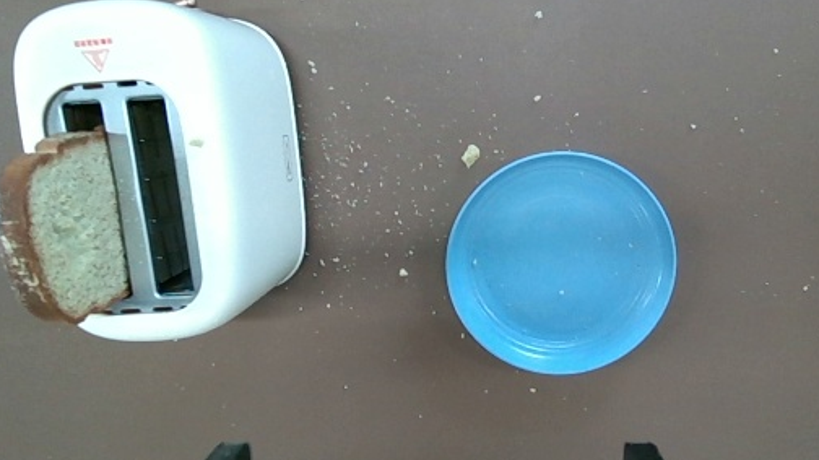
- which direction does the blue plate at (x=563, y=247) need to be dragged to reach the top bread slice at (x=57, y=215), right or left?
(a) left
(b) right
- a
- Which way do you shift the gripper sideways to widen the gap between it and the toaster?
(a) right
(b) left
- a
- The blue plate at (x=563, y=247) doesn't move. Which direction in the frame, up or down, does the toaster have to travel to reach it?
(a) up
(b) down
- b
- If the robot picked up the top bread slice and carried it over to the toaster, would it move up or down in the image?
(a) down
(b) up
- b
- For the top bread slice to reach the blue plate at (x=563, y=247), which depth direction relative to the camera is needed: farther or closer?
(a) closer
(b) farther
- b
